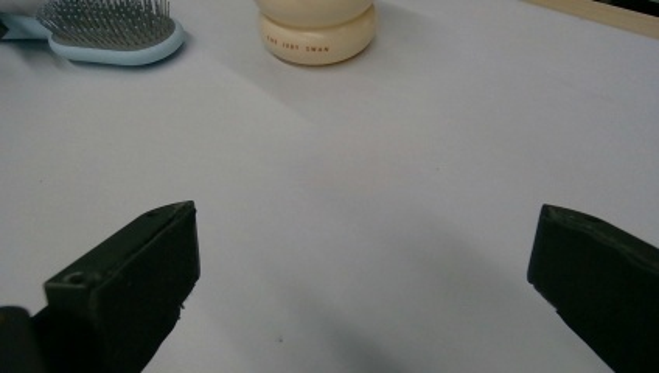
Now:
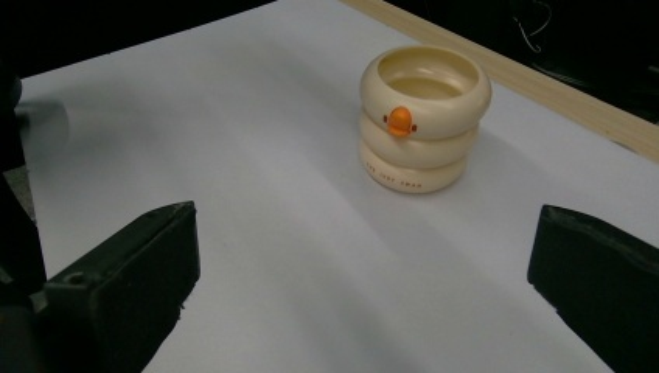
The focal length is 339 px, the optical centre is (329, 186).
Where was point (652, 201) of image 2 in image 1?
[561, 42]
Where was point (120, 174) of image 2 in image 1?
out of view
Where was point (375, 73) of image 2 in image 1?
out of view
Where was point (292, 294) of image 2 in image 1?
[195, 177]
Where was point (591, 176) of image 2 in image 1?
[504, 30]
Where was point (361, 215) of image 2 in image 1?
[270, 94]
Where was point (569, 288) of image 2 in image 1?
on the gripper
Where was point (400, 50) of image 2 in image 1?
out of view
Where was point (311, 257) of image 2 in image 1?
[215, 139]
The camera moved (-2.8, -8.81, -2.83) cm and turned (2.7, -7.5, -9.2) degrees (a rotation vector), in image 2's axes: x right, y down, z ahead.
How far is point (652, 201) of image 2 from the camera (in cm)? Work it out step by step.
Match in image 1: (561, 42)
Lens distortion: small
Corrected for the turn = (561, 42) rotated by (-2.7, 7.5, 9.2) degrees = (650, 92)
Parallax in y = 92 - 201 = -109 px
Pixels from centre = 92 - 186 = -94 px
Depth = (focal length * move down - pixels from centre * move ahead) / parallax = (339 * (-8.81) - (-94) * (-2.83)) / (-109) = (-2986.59 - 266.02) / (-109) = -3252.61 / (-109) = 29.8 cm
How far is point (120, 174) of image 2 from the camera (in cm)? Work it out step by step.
Match in image 1: out of view, so can't triangulate
Depth by eye: about 34.2 cm
